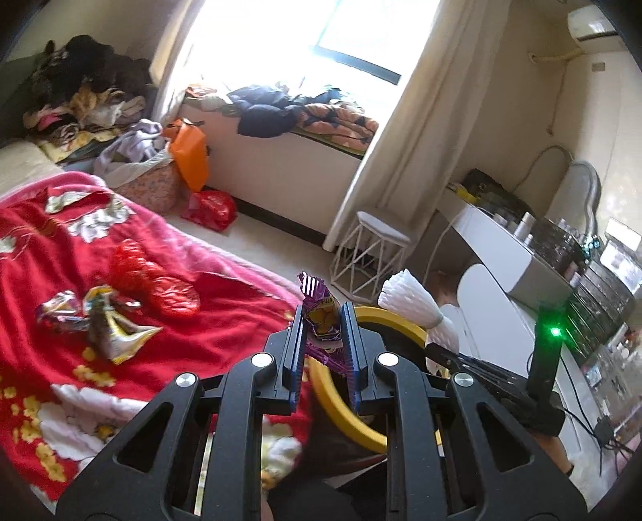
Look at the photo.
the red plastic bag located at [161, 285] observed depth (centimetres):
28.1
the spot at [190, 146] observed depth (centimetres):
122.0
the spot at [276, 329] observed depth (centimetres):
33.9
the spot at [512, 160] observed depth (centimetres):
114.7
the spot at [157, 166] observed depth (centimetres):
108.7
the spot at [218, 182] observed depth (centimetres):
159.9
